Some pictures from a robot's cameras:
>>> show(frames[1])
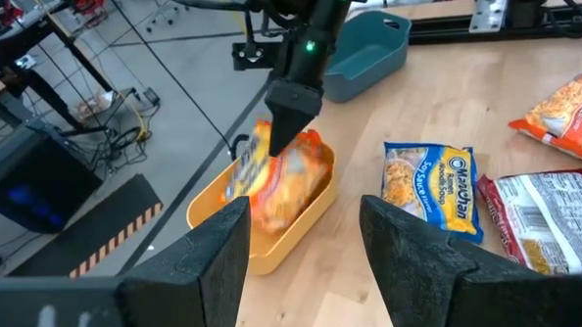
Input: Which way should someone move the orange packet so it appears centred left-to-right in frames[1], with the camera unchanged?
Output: Left
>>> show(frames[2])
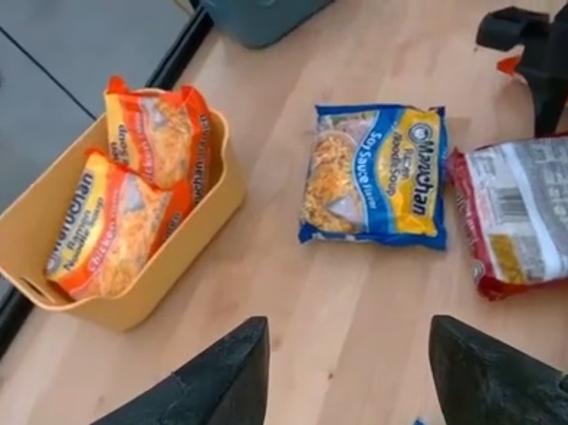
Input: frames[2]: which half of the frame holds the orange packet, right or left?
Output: Left
